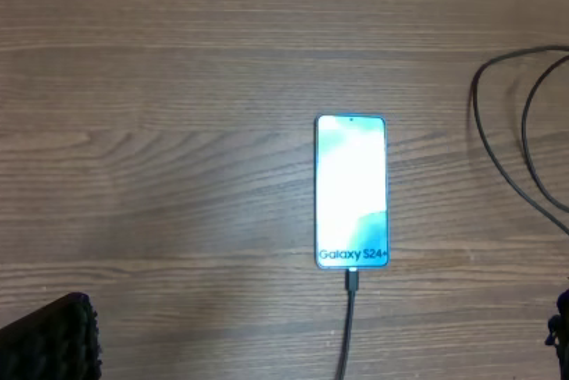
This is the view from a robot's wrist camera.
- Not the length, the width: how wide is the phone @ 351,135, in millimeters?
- 76 mm
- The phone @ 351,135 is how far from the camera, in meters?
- 0.479 m
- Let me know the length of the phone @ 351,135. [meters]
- 0.157 m
